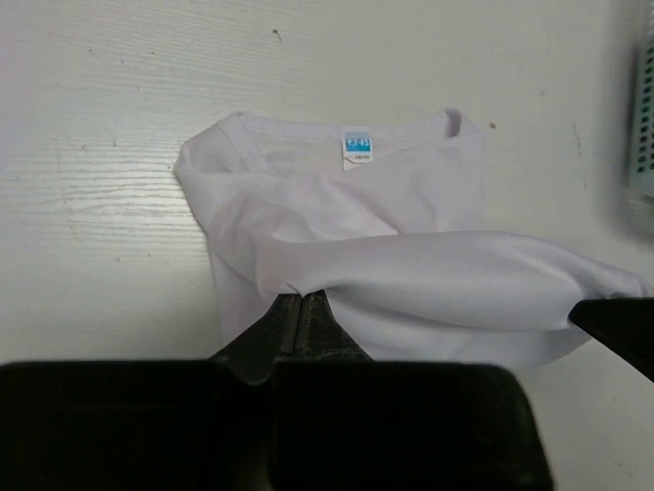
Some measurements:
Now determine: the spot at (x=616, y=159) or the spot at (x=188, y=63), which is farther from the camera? spot at (x=616, y=159)
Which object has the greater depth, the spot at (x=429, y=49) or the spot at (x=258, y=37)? spot at (x=429, y=49)
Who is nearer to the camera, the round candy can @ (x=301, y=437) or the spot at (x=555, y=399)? No round candy can in view
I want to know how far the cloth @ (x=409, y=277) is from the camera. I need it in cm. 18.1
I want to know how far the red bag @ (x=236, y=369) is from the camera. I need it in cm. No red bag visible
